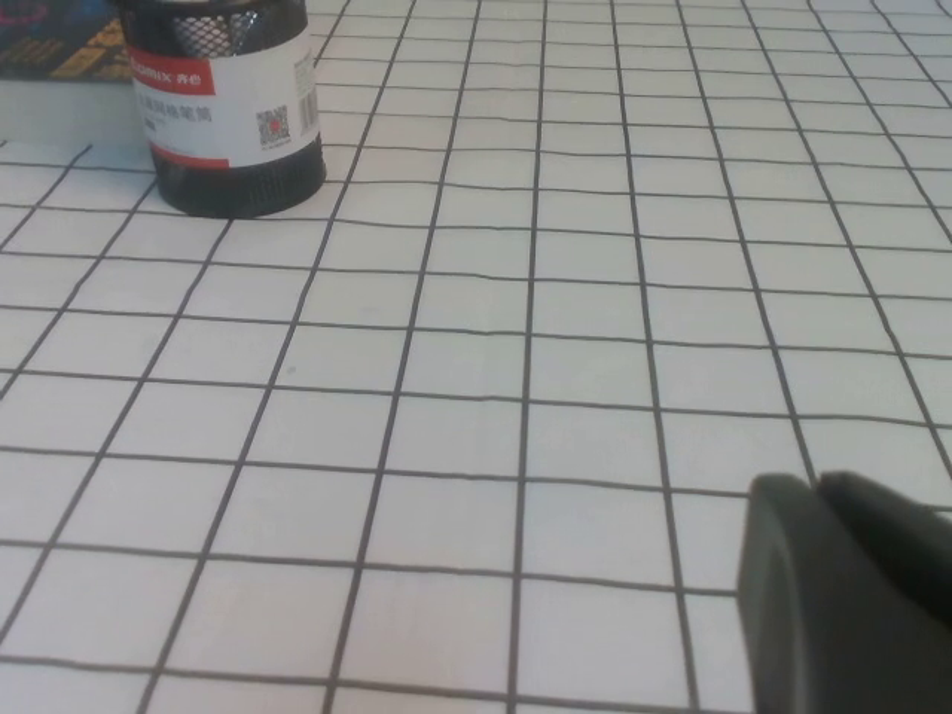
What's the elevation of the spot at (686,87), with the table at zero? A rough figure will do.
0 cm
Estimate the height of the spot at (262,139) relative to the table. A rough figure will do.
4 cm
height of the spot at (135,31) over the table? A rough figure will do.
9 cm
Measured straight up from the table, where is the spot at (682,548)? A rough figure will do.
0 cm
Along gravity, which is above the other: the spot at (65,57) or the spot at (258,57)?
The spot at (258,57)
